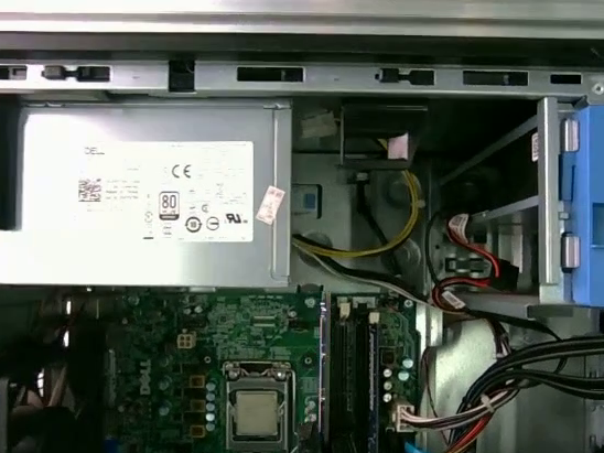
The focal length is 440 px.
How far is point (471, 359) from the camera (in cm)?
34.0
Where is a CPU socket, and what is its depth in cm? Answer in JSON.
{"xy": [258, 386], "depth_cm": 31.9}
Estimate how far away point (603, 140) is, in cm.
17.4
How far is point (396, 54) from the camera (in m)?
0.171
